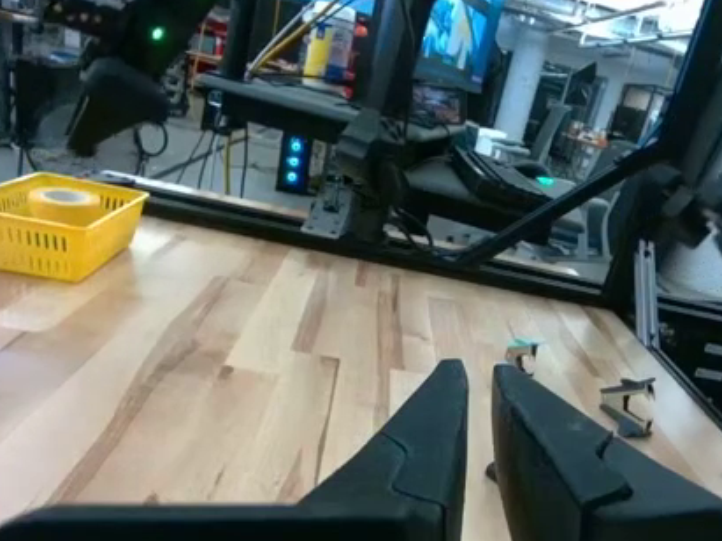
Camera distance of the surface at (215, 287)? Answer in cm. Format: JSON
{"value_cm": 56.5}
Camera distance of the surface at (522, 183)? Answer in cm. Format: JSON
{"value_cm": 85.1}
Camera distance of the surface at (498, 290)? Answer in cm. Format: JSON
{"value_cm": 71.0}
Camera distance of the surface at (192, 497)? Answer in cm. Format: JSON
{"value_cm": 32.4}
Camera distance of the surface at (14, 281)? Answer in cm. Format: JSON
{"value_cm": 50.6}
